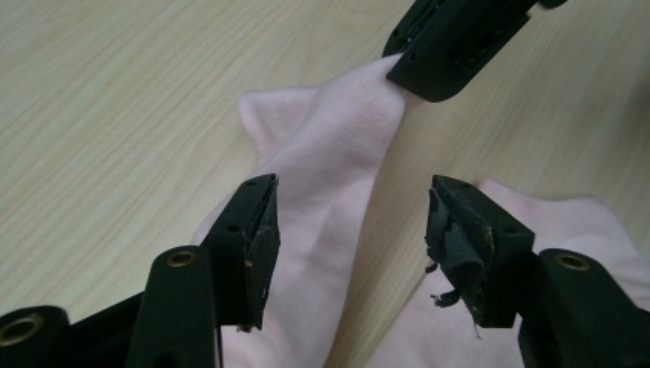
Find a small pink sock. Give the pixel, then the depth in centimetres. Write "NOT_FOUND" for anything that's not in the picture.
(330, 167), 11.4 cm
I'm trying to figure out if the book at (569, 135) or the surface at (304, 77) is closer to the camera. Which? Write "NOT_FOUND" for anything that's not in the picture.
NOT_FOUND
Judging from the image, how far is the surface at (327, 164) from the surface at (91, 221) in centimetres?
13.8
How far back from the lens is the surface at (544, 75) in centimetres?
19.6
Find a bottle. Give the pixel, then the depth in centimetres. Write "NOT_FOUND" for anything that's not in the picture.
NOT_FOUND
